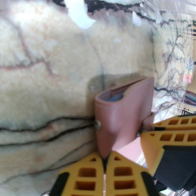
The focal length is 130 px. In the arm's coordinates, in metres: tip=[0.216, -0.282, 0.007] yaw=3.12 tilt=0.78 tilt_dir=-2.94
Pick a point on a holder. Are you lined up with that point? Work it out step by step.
Holder: at (123, 114)
Where the gripper would land, going straight down: (95, 151)
Offset right in the image ≈ 0.009 m
Offset up in the image ≈ 0.035 m
Image right, in the arm's axes = (cos(yaw), sin(yaw)) = (cos(3.12), sin(3.12)) = (-1.000, 0.022)
Image up, in the arm's axes = (-sin(yaw), cos(yaw)) = (-0.022, -1.000)
Move = offset right * image right + offset up * image up = 0.009 * (-1.000, 0.022) + 0.035 * (-0.022, -1.000) = (-0.010, -0.035) m
New position = tip + move = (0.216, -0.282) + (-0.010, -0.035) = (0.206, -0.317) m
Distance to move = sqrt((-0.010)^2 + (-0.035)^2) = 0.036 m
Lined up (within 0.02 m)? 0.036 >= 0.02, so no
